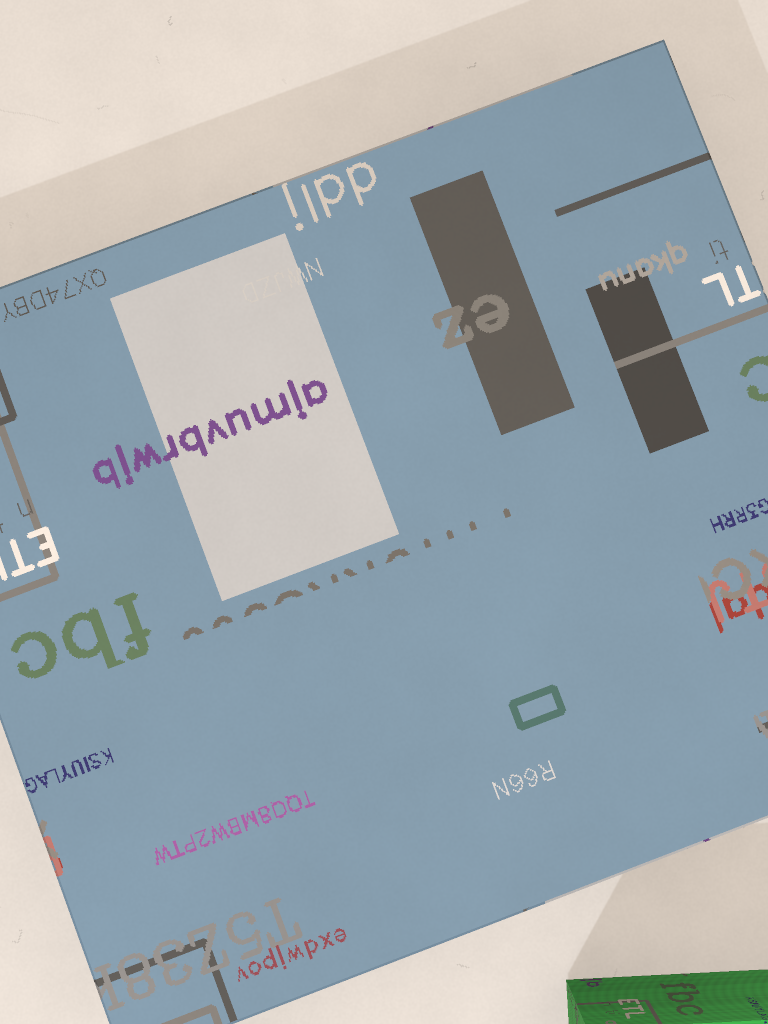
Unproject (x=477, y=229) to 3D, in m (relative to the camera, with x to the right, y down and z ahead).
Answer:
(0.021, -0.064, 0.232)

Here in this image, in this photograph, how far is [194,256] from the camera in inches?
9.12

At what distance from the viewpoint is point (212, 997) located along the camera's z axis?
8.84 inches

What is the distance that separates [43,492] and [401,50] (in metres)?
0.141

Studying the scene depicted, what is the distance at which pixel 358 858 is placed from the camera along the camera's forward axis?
226 millimetres

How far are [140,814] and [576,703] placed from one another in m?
0.099

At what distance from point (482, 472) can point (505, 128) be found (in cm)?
7.8

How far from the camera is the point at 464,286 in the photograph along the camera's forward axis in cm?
23.1

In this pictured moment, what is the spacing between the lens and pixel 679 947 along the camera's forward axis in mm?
250

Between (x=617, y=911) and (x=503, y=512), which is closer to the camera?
(x=503, y=512)

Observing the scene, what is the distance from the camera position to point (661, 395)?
0.230 meters

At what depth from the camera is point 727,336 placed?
0.231 m

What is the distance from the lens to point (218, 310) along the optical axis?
23.1cm

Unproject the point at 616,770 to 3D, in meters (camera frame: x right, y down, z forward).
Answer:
(0.051, 0.057, 0.227)

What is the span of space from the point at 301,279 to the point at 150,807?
122 millimetres

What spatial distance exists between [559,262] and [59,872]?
175 mm

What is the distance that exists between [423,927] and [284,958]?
31mm

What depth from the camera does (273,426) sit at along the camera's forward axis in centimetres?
23.0

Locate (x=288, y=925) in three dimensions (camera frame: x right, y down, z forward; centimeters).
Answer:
(-2.1, 9.1, 22.5)

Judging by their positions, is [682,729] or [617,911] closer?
[682,729]
